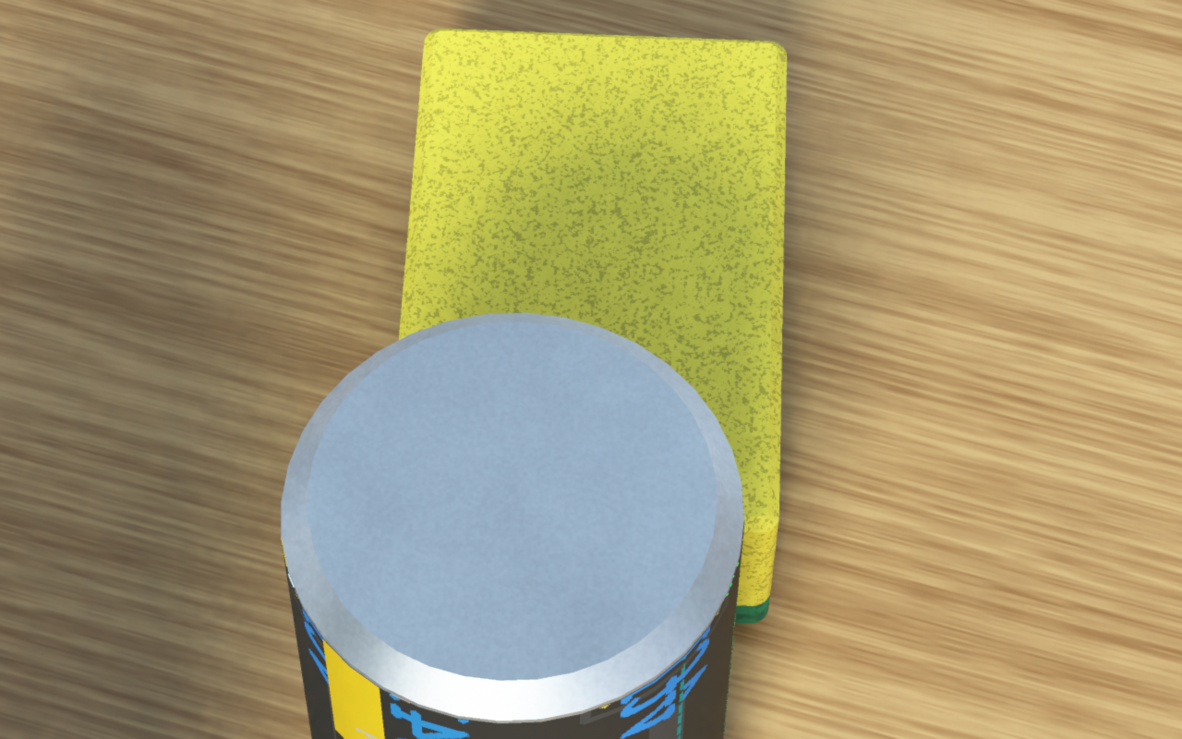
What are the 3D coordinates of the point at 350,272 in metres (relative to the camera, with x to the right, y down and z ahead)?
(-0.046, -0.018, 0.640)

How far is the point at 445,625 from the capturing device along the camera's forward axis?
466 millimetres

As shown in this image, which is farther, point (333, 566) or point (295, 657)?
point (295, 657)

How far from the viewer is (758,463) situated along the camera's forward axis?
57.6 cm

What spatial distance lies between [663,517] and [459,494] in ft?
0.095

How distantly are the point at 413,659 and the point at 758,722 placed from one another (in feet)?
0.466

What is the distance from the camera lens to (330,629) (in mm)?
468

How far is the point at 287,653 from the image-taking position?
0.599 m

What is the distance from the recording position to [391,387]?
48.5 centimetres

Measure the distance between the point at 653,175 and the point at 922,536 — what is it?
0.268ft

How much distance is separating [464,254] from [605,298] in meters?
0.027

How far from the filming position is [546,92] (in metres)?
0.616

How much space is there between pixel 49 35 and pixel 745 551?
0.619ft

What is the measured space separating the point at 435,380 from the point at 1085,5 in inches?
9.28

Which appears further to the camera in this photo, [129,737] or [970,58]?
[970,58]

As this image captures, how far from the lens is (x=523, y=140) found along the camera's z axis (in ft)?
2.003

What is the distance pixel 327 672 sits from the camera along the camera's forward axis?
1.572 ft

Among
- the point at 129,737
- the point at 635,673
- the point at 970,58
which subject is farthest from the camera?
the point at 970,58

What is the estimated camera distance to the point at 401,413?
0.483 m

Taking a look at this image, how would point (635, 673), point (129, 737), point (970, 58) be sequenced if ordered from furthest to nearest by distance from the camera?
point (970, 58) > point (129, 737) > point (635, 673)

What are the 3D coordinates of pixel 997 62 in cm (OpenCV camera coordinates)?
(8.0, -6.1, 66.6)

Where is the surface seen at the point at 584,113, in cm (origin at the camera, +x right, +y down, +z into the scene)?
(-0.1, -4.7, 61.4)
